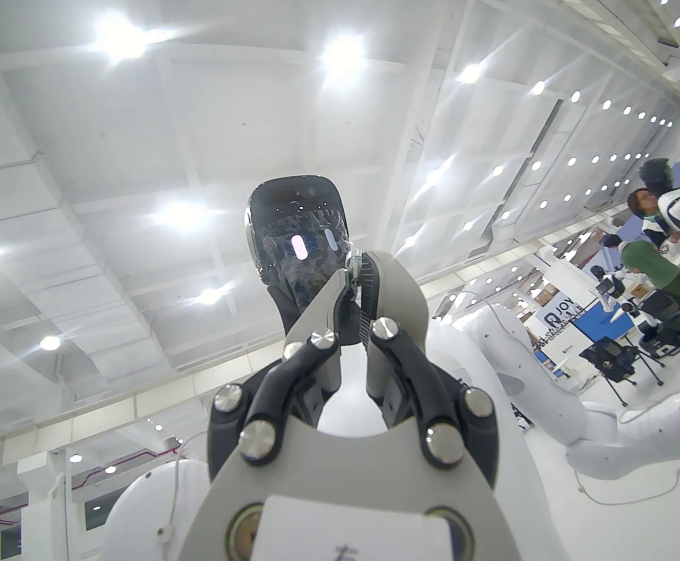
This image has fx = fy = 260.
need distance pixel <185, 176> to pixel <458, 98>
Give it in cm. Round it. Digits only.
347
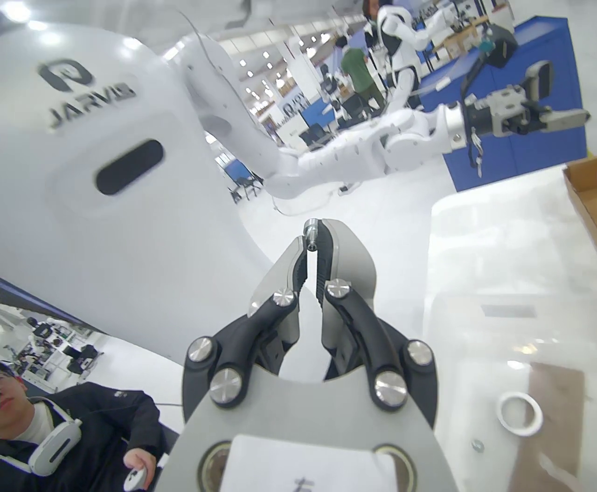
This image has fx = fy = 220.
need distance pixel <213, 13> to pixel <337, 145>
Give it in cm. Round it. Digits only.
507
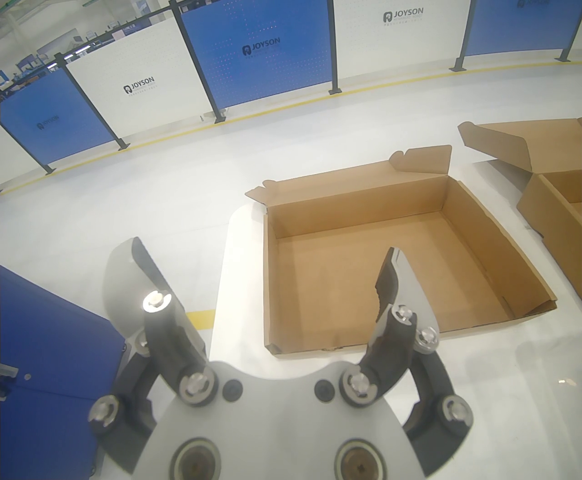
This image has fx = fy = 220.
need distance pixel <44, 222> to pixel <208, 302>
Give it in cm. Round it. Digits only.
257
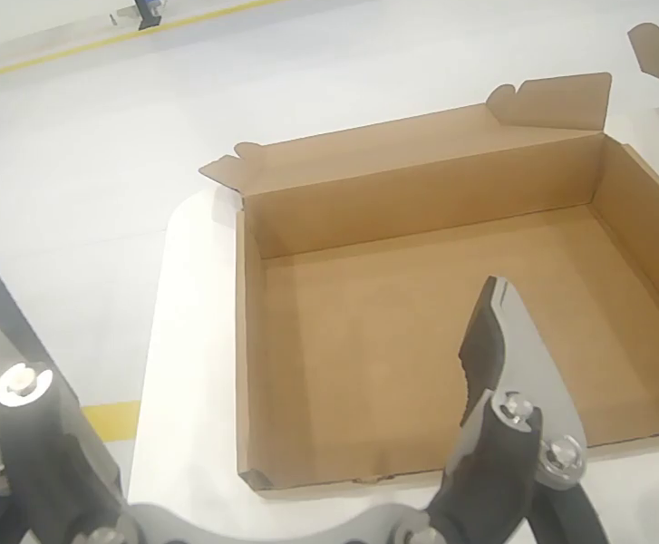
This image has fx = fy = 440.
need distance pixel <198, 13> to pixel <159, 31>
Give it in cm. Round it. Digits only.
30
